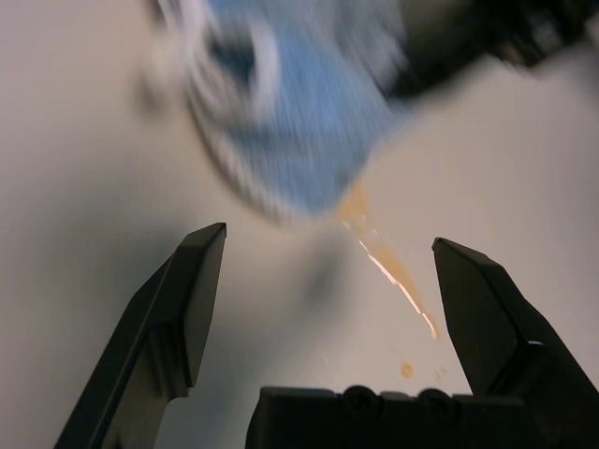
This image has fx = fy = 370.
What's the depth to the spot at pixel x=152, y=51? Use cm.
Roughly 19.2 centimeters.
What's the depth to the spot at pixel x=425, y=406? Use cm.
Roughly 6.0 centimeters.
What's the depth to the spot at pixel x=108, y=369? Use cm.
Roughly 6.6 centimeters.
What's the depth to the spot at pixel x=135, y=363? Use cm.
Roughly 6.8 centimeters.
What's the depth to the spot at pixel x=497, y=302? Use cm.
Roughly 8.7 centimeters.
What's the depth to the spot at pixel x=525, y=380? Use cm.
Roughly 8.1 centimeters.
